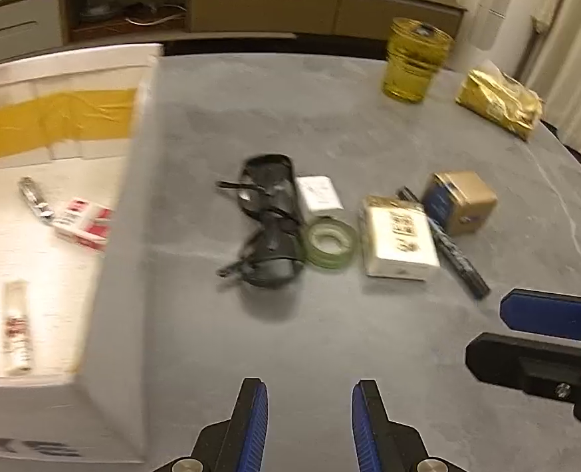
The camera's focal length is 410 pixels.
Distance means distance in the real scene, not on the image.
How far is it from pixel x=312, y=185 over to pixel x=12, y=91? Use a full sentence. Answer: Between pixel x=312, y=185 and pixel x=12, y=91, the distance is 31.2 cm.
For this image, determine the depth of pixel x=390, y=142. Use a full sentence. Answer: The camera's distance to pixel x=390, y=142 comes out to 47.8 cm.
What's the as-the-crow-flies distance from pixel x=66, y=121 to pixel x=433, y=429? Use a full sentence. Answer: Between pixel x=66, y=121 and pixel x=433, y=429, the distance is 42.3 cm.
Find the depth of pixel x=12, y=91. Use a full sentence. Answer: From the viewpoint of this photo, pixel x=12, y=91 is 31.5 cm away.
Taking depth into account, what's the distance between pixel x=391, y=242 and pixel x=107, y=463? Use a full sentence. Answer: Between pixel x=391, y=242 and pixel x=107, y=463, the distance is 26.3 cm.
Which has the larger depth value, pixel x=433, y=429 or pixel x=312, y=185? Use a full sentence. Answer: Between pixel x=433, y=429 and pixel x=312, y=185, the greater distance from the camera belongs to pixel x=312, y=185.
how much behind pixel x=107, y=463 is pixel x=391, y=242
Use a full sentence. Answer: The offset in depth of pixel x=391, y=242 relative to pixel x=107, y=463 is 11.9 cm.
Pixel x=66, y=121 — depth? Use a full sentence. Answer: The camera's distance to pixel x=66, y=121 comes out to 35.7 cm.
